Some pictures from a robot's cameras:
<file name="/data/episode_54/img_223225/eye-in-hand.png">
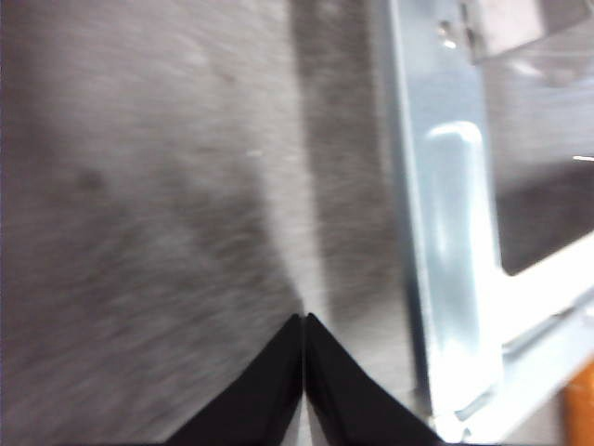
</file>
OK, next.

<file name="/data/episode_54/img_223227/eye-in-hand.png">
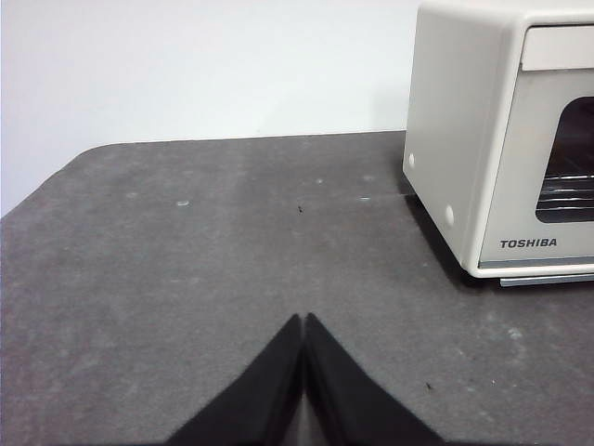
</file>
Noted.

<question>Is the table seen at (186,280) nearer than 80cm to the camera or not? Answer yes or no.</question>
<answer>Yes.</answer>
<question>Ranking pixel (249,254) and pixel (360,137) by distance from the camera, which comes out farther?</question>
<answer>pixel (360,137)</answer>
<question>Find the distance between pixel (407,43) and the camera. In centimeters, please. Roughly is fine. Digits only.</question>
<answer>67</answer>
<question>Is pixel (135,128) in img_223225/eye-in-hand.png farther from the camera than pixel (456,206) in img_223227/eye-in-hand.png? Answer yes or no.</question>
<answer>No.</answer>
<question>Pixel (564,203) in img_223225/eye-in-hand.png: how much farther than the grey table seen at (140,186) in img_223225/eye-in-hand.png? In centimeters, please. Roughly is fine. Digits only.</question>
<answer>11</answer>
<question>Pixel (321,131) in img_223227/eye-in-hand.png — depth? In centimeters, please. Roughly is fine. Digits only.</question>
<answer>74</answer>
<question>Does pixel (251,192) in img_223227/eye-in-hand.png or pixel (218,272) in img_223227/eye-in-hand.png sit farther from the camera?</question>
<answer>pixel (251,192) in img_223227/eye-in-hand.png</answer>
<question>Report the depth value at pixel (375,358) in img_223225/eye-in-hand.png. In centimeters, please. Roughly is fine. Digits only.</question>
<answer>15</answer>
